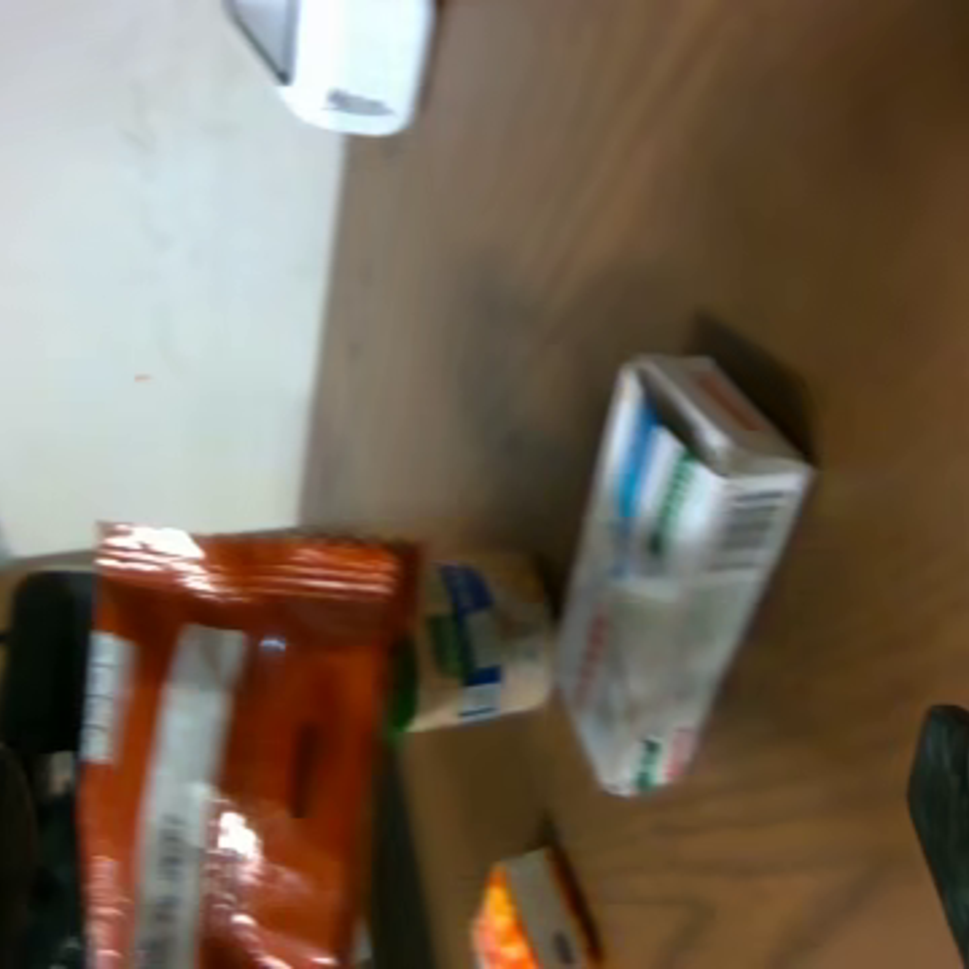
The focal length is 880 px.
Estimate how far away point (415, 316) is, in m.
0.496
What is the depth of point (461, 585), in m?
0.339
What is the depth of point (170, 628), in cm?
13.7
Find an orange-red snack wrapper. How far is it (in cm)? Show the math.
Pixel: (251, 623)
Edge pixels: (84, 742), (371, 766)
Apparent span = sqrt((371 - 84)**2 + (766 - 742)**2) = 288 px
Real span ~ 4.7 cm
Depth = focal length * real span / apparent span = 880 * 4.7 / 288 = 14.4 cm
